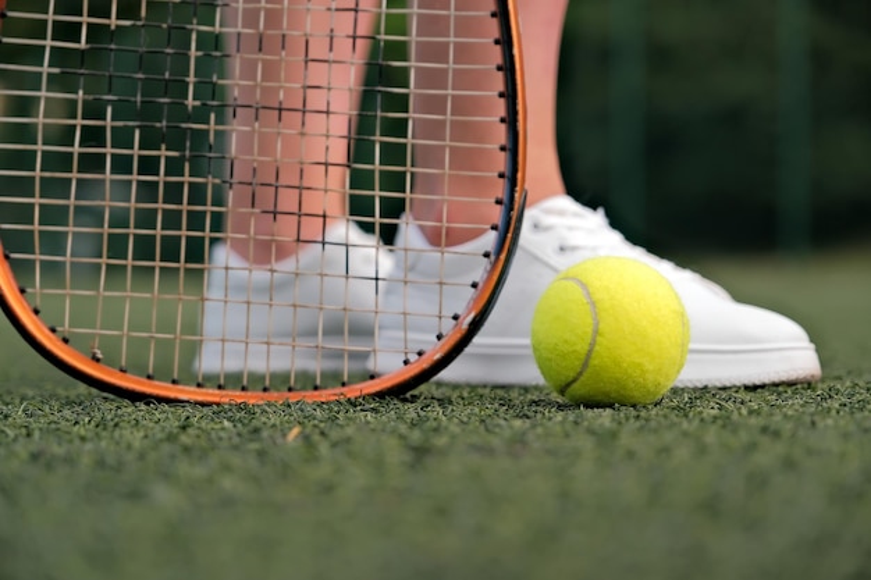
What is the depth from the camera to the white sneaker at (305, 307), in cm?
195.7
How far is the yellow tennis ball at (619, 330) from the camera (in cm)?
176.5
